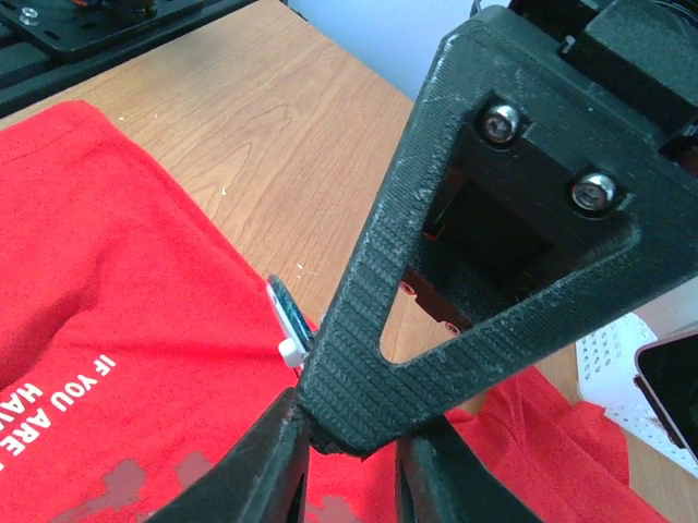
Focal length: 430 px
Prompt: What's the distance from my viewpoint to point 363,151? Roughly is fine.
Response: Somewhere near 459 millimetres.

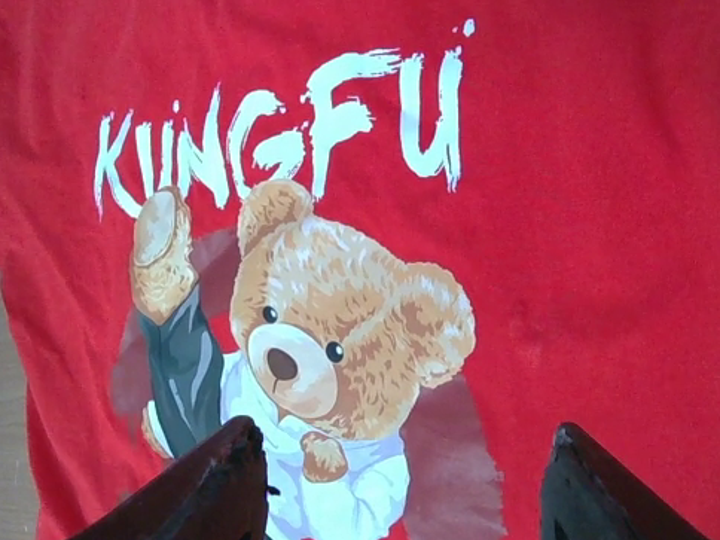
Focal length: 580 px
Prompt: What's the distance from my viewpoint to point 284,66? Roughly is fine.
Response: Somewhere near 261 millimetres.

